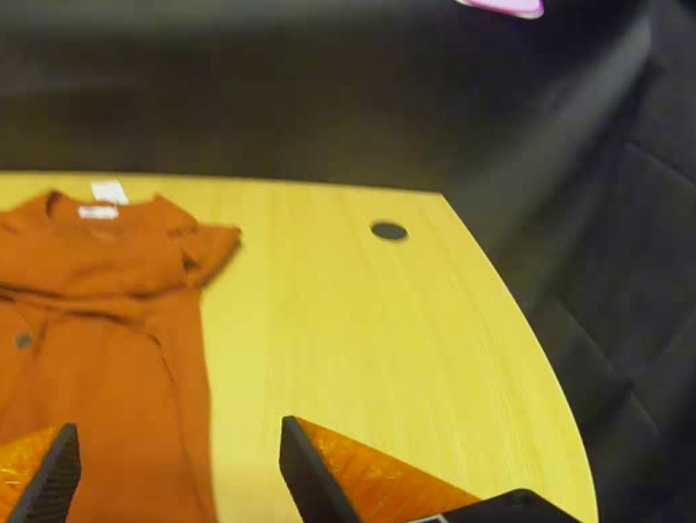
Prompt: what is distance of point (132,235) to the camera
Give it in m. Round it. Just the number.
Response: 0.50

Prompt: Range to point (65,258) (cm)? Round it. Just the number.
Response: 43

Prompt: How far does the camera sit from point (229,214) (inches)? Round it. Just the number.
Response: 24

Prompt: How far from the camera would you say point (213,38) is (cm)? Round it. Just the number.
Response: 52

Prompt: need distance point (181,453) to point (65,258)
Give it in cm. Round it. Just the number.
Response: 31

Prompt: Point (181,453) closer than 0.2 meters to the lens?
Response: no

